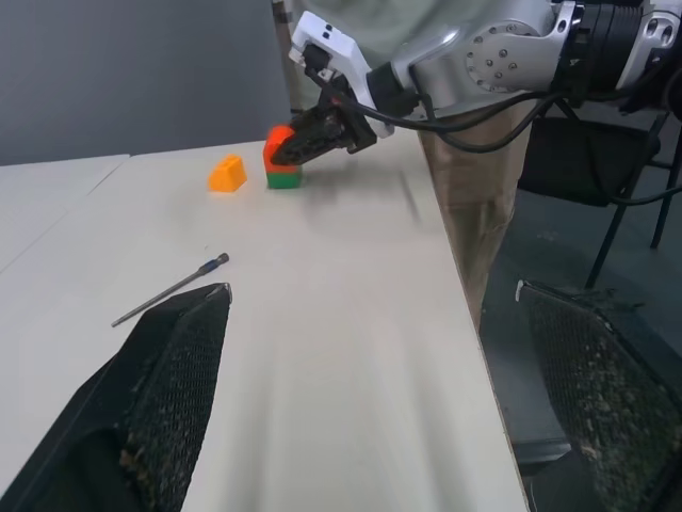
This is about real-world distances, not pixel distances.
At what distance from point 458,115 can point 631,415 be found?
1.043 ft

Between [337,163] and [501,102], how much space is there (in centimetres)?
19.3

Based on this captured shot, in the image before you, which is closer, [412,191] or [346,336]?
[346,336]

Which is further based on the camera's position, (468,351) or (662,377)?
(468,351)

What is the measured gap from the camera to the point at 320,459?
7.81 inches

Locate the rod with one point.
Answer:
(171,290)

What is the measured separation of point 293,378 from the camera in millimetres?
238

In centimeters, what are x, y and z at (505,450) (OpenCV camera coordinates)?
(7.5, 8.7, 18.9)

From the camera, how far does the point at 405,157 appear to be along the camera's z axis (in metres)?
0.46

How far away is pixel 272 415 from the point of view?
0.22 m

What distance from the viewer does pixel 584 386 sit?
0.08 metres

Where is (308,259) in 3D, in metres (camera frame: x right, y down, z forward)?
(-0.024, 0.001, 0.329)

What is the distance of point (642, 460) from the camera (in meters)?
0.06

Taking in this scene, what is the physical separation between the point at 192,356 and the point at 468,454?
159 millimetres

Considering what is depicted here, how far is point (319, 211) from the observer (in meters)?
0.39

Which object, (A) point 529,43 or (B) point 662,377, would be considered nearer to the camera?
(B) point 662,377

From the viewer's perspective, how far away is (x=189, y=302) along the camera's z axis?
0.08 m

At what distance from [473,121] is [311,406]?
250mm
